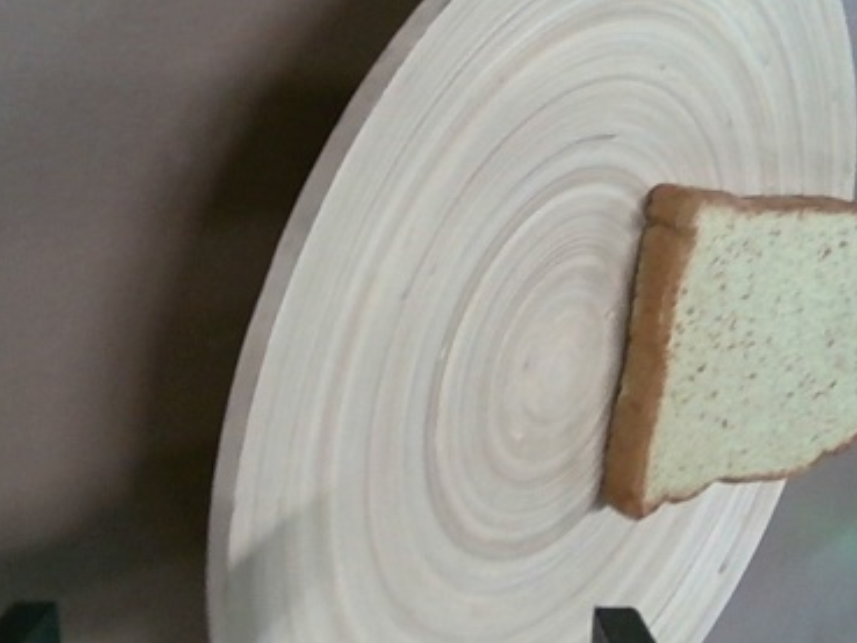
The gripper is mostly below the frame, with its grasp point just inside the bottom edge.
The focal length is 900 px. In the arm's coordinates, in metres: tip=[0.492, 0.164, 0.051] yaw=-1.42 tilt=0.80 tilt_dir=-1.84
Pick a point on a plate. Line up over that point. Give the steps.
Plate: pixel (449, 486)
Going straight down, the gripper lands at: (255, 564)
Error right in the image ≈ 0.081 m
Error up in the image ≈ -0.032 m, after correcting for the viewing angle (in raw pixels, the point is above the landing spot)
Image right, in the arm's axes = (cos(yaw), sin(yaw)) = (cos(-1.42), sin(-1.42)) = (0.150, -0.989)
Image up, in the arm's axes = (-sin(yaw), cos(yaw)) = (0.989, 0.150)
Move = error right × image right + error up × image up = 0.081 × (0.150, -0.989) + (-0.032) × (0.989, 0.150) = (-0.019, -0.085) m
Target = tip + move = (0.492, 0.164) + (-0.019, -0.085) = (0.473, 0.079) m
Distance to move = √((-0.019)² + (-0.085)²) = 0.087 m
Lined up already (within 0.02 m)? 0.087 ≥ 0.02, so no
